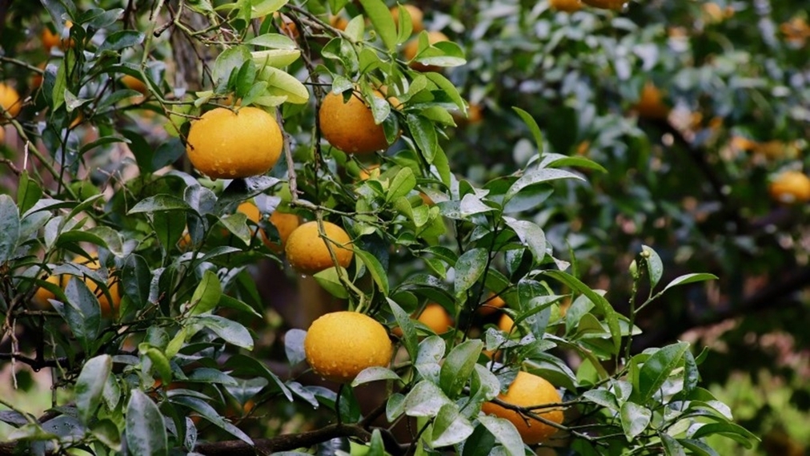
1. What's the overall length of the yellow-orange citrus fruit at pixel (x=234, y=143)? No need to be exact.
69 mm.
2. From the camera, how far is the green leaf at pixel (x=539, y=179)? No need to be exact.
1129 mm.
